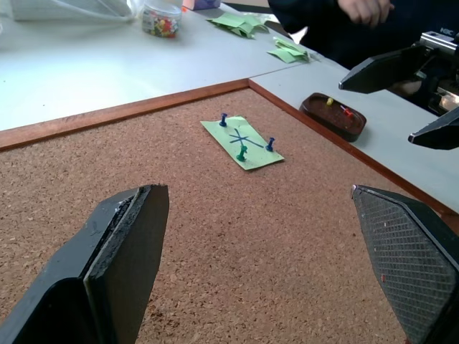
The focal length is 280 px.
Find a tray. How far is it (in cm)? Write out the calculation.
Location: (333, 115)
Endpoints: (307, 97), (361, 131)
Span in the image = √((361 - 307)² + (131 - 97)²) = 64 px
Real span ≈ 9.0 cm
Distance = focal length · real span / span in the image = 280 · 9.0 / 64 = 39.4 cm
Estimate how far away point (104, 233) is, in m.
0.065
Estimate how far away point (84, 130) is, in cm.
22.8
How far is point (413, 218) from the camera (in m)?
0.072
